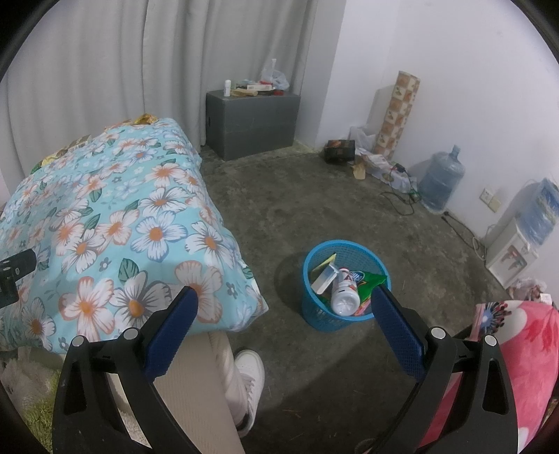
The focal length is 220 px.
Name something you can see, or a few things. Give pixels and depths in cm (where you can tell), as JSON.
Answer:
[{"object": "water jug", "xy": [442, 182]}, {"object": "white bottle", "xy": [344, 292], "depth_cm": 41.3}, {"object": "grey box", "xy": [253, 121], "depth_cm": 112.3}, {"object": "green packet", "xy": [368, 280], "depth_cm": 54.5}, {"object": "blue plastic basket", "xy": [316, 314]}, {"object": "patterned roll", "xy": [397, 115], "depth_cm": 115.0}]

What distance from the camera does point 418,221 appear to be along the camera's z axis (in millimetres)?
1060

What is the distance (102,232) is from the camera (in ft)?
0.593

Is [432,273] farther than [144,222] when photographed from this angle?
Yes

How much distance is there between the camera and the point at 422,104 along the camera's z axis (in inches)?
41.81

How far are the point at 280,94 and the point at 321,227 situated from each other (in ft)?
2.828

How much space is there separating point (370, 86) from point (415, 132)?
0.488 m

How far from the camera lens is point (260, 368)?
18.64 inches

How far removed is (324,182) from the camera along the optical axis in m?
1.183

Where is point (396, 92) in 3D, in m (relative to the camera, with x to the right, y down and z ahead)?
(0.732, -0.901, 1.065)

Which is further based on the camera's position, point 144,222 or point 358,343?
point 358,343

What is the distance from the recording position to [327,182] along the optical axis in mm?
1186

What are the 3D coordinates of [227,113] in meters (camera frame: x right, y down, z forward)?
(-0.302, -0.616, 0.997)

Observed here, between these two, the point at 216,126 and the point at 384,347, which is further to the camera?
the point at 216,126

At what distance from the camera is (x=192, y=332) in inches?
6.38

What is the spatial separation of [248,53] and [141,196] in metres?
1.360

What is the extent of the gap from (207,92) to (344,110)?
37.03 inches

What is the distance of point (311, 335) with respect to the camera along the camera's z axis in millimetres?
604
